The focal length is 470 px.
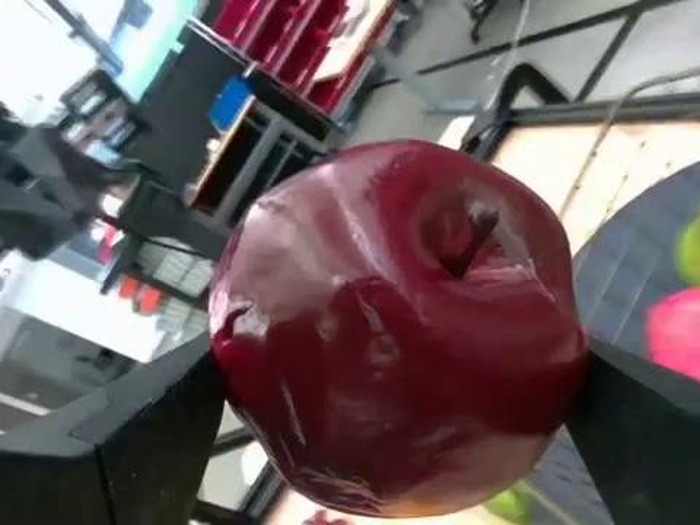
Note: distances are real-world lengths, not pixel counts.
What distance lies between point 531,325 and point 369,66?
468.3 centimetres

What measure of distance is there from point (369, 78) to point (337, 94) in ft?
1.36

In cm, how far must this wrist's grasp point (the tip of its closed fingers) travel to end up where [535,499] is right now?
35.2

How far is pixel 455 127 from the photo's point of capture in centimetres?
81.6

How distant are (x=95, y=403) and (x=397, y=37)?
4.99m

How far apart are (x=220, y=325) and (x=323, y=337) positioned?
0.89 inches

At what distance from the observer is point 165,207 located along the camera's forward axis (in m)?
0.63

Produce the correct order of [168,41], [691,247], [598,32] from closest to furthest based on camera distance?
[691,247] → [598,32] → [168,41]

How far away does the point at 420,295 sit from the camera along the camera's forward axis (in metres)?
0.07

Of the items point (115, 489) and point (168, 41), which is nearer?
point (115, 489)

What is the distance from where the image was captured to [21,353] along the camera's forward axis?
4714 mm

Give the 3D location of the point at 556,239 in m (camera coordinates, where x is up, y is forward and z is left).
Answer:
(0.004, 0.093, -0.040)

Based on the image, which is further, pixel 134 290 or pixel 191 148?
pixel 191 148

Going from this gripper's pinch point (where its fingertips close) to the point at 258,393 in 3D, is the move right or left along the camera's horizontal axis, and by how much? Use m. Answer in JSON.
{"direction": "left", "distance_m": 0.025}

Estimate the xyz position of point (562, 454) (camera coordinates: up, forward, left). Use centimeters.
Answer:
(-15.5, 38.1, -17.1)

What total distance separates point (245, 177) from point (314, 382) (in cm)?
419.4

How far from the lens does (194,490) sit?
0.282 feet

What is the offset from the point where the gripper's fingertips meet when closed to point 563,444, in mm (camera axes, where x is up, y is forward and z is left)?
(-128, 274, -165)

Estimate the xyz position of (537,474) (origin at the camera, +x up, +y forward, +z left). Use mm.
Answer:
(-175, 390, -155)

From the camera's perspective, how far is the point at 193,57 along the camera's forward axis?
158.77 inches

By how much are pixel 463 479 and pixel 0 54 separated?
14.015ft

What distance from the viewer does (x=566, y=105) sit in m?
0.57

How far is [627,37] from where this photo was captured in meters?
1.86

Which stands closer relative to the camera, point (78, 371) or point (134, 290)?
point (134, 290)

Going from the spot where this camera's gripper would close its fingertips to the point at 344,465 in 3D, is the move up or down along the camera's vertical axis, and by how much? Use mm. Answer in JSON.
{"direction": "down", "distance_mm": 17}

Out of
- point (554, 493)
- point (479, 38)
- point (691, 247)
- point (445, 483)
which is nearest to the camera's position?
point (445, 483)

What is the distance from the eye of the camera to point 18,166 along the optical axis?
29.4cm
